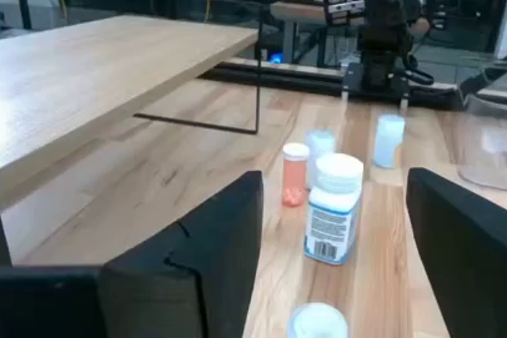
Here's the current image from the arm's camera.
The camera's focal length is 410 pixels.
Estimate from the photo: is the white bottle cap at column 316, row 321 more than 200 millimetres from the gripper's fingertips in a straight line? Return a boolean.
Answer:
false
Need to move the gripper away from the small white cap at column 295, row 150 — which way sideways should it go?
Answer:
right
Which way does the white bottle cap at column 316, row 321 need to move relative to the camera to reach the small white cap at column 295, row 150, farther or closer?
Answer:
farther
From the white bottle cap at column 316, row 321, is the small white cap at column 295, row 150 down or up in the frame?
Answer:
up
